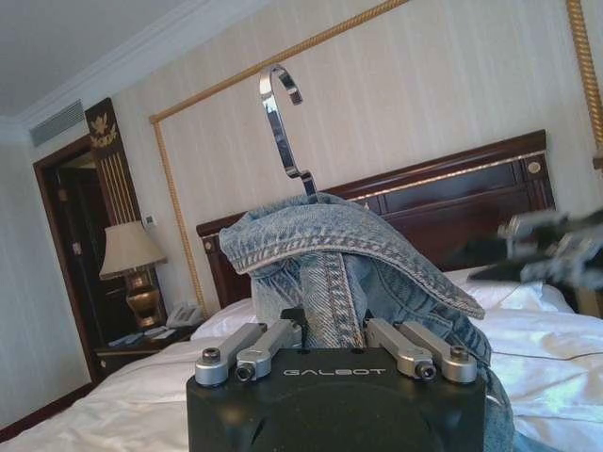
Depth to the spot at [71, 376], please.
about 3.28 meters

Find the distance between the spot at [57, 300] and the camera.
about 3.29 meters

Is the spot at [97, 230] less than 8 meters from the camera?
yes

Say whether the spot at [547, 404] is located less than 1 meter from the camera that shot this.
yes

